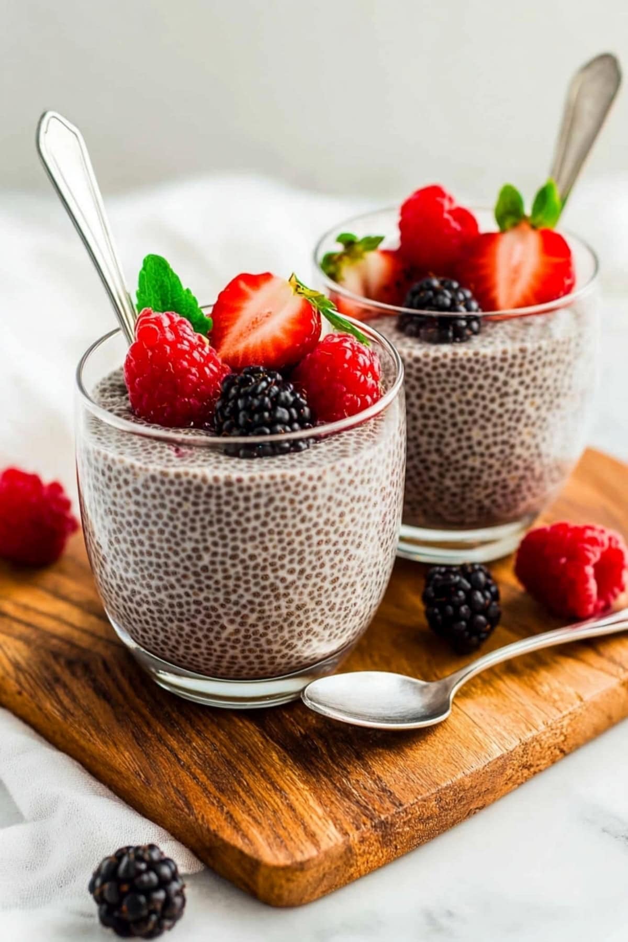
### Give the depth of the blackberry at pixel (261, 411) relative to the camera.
approx. 38.3 cm

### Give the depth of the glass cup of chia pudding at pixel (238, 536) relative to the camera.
approx. 38.9 cm

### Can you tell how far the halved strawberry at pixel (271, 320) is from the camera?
approx. 40.6 cm

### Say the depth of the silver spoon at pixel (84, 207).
approx. 42.3 cm

